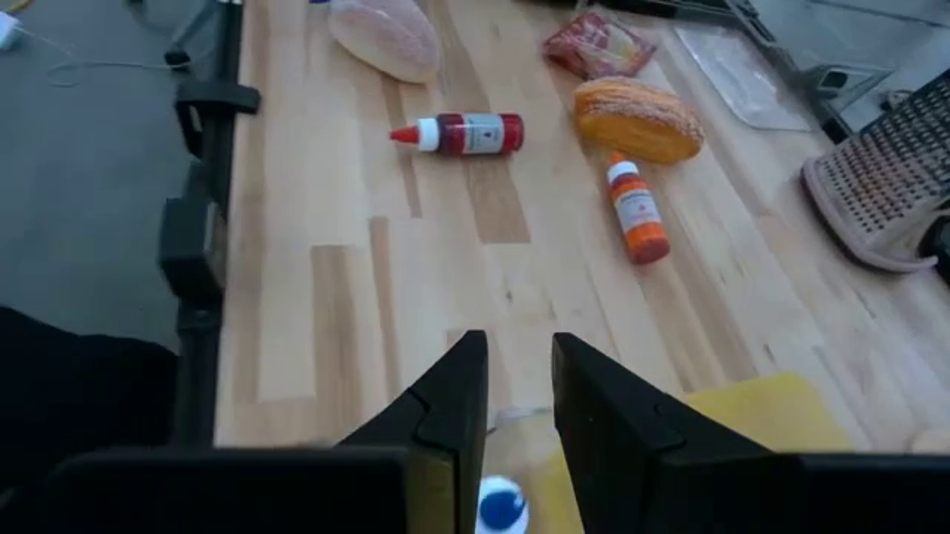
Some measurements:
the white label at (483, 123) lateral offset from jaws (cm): left 0.5
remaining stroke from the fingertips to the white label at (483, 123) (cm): 34.3
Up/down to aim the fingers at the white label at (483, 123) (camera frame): up
